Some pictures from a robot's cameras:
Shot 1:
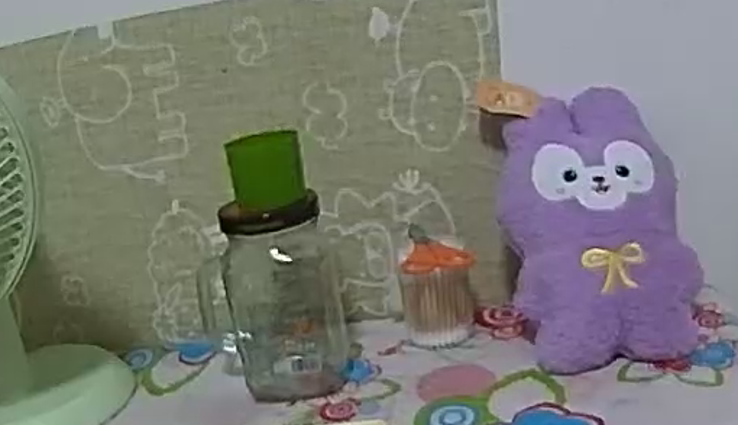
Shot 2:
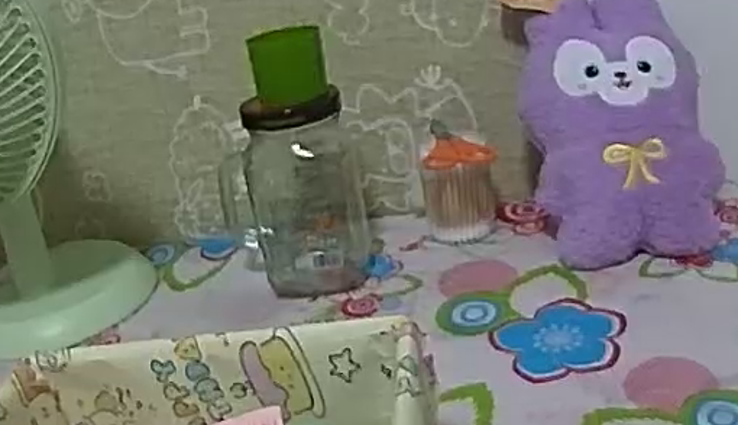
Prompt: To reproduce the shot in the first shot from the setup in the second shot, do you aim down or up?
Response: up

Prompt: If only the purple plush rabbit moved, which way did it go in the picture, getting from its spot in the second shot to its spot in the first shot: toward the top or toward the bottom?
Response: toward the bottom

